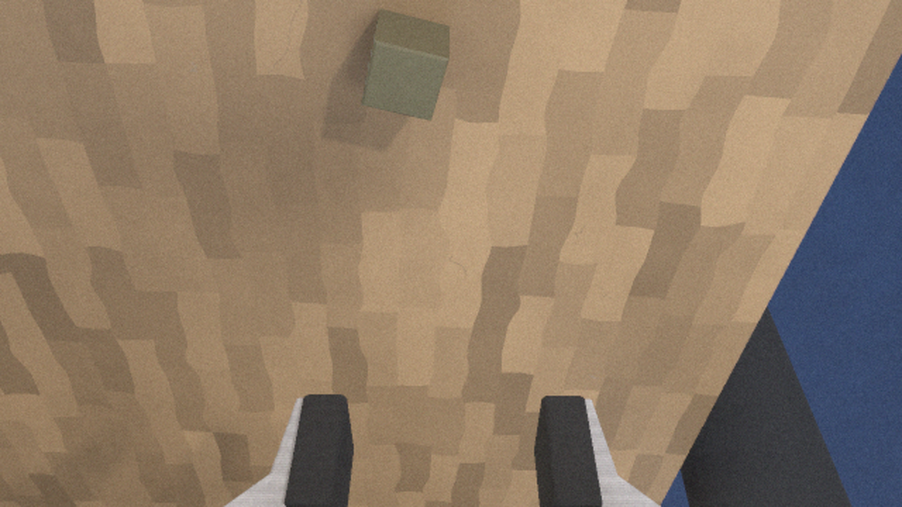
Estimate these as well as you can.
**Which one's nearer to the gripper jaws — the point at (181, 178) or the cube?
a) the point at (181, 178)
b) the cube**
b

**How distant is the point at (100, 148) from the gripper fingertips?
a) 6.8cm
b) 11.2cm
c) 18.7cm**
c

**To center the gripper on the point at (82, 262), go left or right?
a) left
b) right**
a

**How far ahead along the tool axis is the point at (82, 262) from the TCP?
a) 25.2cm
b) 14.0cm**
b

